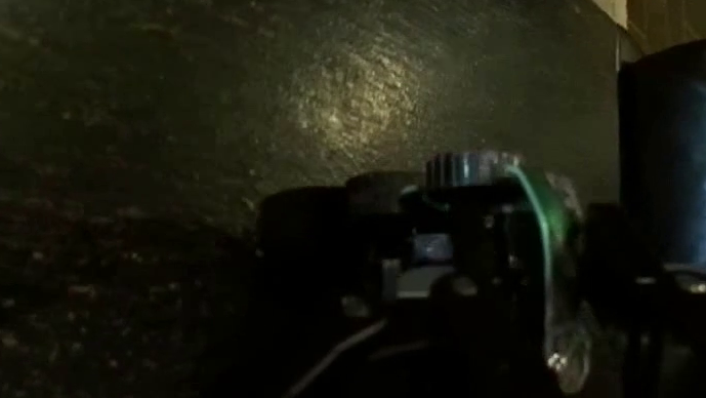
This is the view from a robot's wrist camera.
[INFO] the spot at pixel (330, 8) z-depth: 22 centimetres.
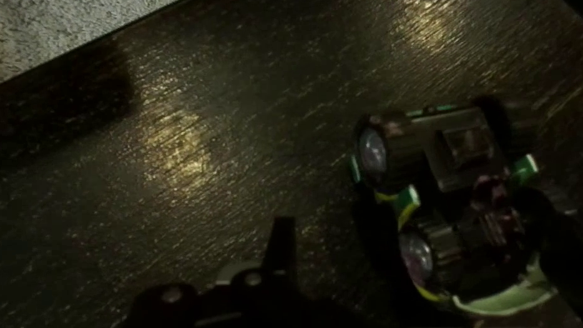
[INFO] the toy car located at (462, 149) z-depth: 15 centimetres.
